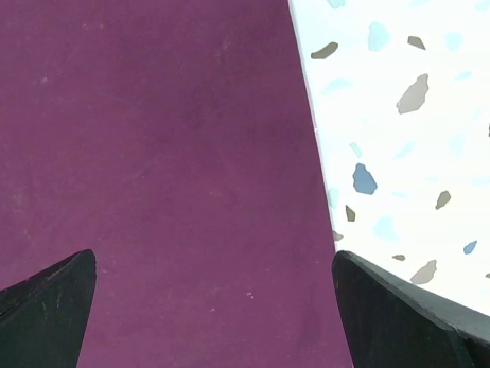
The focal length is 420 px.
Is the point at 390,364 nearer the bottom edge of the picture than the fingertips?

Yes.

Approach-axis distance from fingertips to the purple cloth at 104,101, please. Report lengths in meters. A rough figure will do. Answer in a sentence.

The approach depth from the fingertips to the purple cloth at 104,101 is about 0.11 m.

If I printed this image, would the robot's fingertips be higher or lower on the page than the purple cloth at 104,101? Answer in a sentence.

In the image, the robot's fingertips appear lower than the purple cloth at 104,101.

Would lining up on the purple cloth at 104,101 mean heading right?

No

